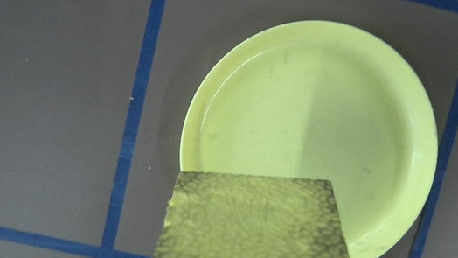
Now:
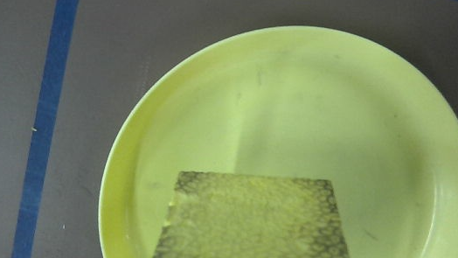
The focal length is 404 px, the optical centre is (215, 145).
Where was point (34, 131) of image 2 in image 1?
[131, 100]
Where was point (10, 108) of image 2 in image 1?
[114, 84]
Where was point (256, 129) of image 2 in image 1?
[284, 95]
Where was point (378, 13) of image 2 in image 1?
[364, 14]
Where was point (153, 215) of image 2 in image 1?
[213, 157]
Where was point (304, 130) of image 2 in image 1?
[317, 95]
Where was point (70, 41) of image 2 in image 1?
[156, 37]
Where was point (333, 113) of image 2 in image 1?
[337, 82]
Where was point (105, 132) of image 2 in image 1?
[179, 99]
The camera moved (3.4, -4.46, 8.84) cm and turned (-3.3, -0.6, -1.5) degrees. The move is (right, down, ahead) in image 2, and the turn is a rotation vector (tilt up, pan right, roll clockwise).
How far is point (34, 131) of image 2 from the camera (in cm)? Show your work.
Match in image 1: (131, 100)
Lens distortion: small
With the camera's turn undone = (131, 100) rotated by (3.3, 0.6, 1.5) degrees = (136, 74)
Parallax in x = 136 - 34 = 102 px
Pixels from centre = 136 - 215 = -79 px
Depth = (focal length · move right - pixels from centre · move ahead) / parallax = (404 · 3.4 - (-79) · 8.84) / 102 = (1373.6 - (-698.36)) / 102 = 2071.96 / 102 = 20.3 cm
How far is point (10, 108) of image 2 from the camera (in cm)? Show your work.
Match in image 1: (114, 84)
Lens distortion: small
With the camera's turn undone = (114, 84) rotated by (3.3, 0.6, 1.5) degrees = (119, 58)
Parallax in x = 119 - 10 = 109 px
Pixels from centre = 119 - 215 = -96 px
Depth = (focal length · move right - pixels from centre · move ahead) / parallax = (404 · 3.4 - (-96) · 8.84) / 109 = (1373.6 - (-848.64)) / 109 = 2222.24 / 109 = 20.4 cm
